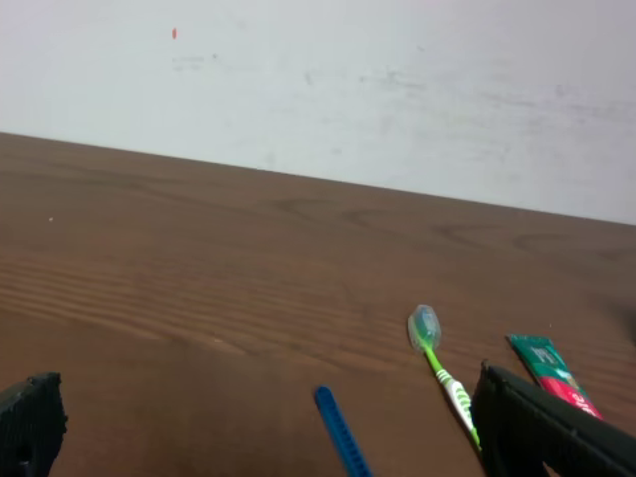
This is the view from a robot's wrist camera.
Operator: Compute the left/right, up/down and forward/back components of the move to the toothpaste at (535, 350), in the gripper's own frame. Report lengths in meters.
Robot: right by 0.221 meters, down by 0.158 meters and forward by 0.197 meters
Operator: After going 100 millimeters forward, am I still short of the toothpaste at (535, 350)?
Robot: yes
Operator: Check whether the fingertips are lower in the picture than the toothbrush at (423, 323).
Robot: yes
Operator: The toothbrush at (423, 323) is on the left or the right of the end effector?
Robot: right
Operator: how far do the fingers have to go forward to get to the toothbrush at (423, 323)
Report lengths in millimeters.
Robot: 207 millimeters
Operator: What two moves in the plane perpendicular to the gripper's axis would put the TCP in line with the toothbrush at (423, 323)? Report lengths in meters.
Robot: right by 0.130 meters and down by 0.139 meters
